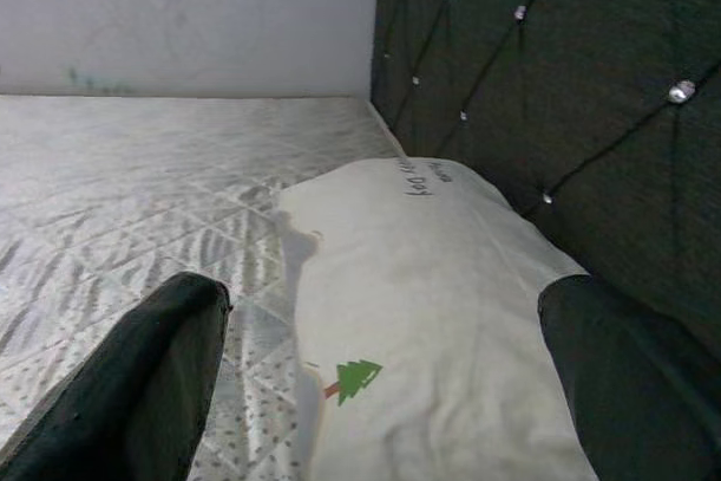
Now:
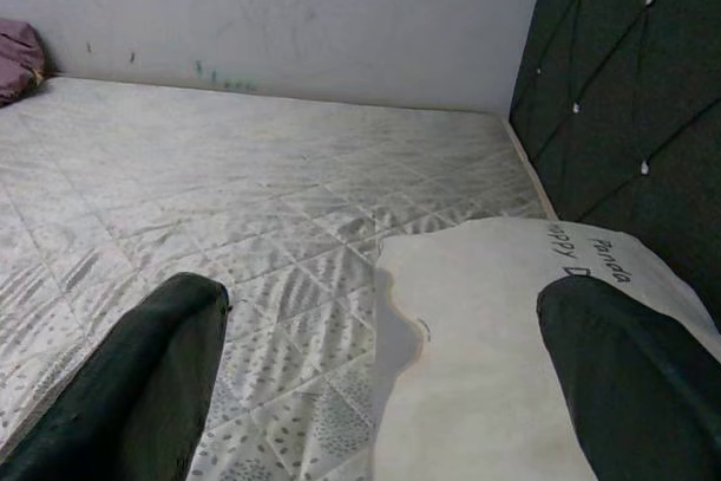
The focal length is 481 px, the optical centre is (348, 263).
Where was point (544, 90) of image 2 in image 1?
[391, 70]
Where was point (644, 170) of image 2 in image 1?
[463, 117]
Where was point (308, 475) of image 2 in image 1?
[248, 362]
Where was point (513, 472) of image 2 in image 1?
[385, 291]
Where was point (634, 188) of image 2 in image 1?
[459, 132]
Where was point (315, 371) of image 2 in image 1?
[239, 296]
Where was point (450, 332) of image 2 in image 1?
[336, 232]
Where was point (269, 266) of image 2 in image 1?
[184, 231]
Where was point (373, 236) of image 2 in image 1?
[269, 199]
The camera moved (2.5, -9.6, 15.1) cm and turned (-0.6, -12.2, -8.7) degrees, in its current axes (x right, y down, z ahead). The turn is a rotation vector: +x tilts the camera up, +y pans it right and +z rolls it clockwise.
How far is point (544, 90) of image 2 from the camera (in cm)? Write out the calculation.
Same point in image 1: (391, 70)
Lens distortion: small
With the camera's turn undone = (391, 70) rotated by (0.6, 12.2, 8.7) degrees = (529, 72)
Disparity in y = 72 - 90 = -18 px
Pixels from centre = 72 - 263 = -191 px
Depth = (focal length × move down - pixels from centre × move ahead) / disparity = (481 × (-9.6) - (-191) × 15.1) / (-18) = (-4617.6 - (-2884.1)) / (-18) = -1733.5 / (-18) = 96.3 cm
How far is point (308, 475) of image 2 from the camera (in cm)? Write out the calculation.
Same point in image 1: (248, 362)
Lens distortion: small
With the camera's turn undone = (248, 362) rotated by (0.6, 12.2, 8.7) degrees = (339, 346)
Disparity in y = 346 - 475 = -129 px
Pixels from centre = 346 - 263 = 83 px
Depth = (focal length × move down - pixels from centre × move ahead) / disparity = (481 × (-9.6) - 83 × 15.1) / (-129) = (-4617.6 - 1253.3) / (-129) = -5870.9 / (-129) = 45.5 cm
